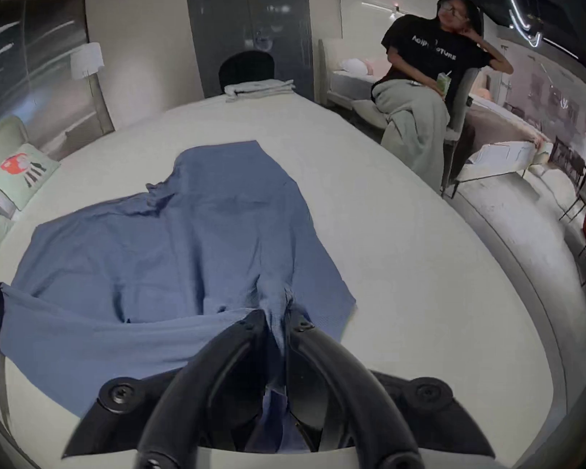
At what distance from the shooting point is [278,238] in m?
0.202

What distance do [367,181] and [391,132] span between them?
0.415m

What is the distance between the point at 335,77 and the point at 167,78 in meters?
2.061

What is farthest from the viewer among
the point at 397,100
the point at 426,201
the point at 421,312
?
the point at 397,100

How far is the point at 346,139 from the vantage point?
1.255 feet

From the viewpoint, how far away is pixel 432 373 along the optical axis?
0.371ft

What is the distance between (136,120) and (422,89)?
3.020 metres

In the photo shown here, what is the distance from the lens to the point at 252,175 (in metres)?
0.280

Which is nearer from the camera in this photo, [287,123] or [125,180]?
[125,180]

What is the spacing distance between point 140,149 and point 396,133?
2.485ft

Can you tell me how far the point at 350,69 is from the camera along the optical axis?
1828 mm

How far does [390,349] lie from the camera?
133 millimetres

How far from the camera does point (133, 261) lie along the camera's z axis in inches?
7.34

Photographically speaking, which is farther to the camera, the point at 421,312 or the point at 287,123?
the point at 287,123

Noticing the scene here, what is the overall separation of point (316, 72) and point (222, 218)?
115.90 inches

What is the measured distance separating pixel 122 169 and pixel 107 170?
106mm

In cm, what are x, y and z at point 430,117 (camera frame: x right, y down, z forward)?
(40.8, -33.0, 44.7)

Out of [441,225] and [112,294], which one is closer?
[112,294]

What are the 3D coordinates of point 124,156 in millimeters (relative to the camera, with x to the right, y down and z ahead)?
(-493, -225, 435)

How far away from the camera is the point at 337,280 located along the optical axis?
171 millimetres

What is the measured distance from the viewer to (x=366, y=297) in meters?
0.165

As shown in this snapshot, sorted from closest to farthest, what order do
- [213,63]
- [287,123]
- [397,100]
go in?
[287,123]
[397,100]
[213,63]

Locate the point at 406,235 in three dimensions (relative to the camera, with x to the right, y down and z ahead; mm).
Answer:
(127, 3, 209)
